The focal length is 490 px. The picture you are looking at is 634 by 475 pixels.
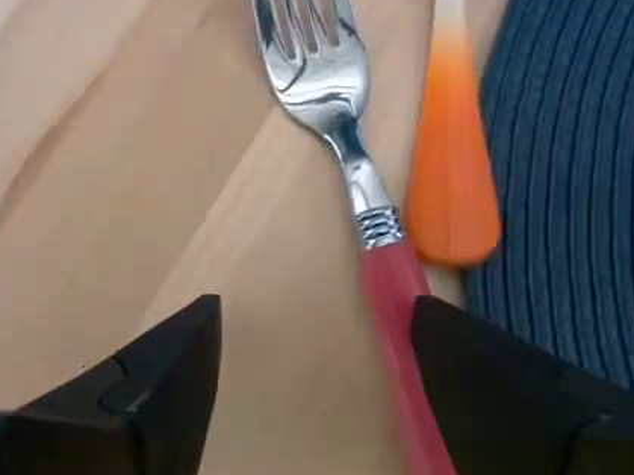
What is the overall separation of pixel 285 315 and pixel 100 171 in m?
0.066

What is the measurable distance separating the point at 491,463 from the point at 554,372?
0.053ft

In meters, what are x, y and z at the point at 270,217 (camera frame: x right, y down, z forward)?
(-0.013, -0.006, 0.134)

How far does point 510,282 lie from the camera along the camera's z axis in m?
0.132

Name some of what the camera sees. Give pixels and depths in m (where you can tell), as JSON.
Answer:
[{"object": "fork", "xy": [324, 77], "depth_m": 0.139}, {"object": "red handle", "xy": [404, 344]}, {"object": "orange handle", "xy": [456, 168], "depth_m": 0.134}]

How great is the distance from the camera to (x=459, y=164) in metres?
0.135

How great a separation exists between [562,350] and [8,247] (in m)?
0.149

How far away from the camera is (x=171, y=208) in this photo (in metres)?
0.132

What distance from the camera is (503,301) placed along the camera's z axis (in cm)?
13.1

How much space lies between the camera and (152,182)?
0.133 m

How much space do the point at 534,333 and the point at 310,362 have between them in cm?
5.6

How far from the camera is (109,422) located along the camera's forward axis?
0.176ft

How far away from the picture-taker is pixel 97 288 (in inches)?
4.99

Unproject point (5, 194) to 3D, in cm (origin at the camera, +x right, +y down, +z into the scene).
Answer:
(-8.9, -1.2, 13.0)

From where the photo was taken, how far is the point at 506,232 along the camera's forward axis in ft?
0.442
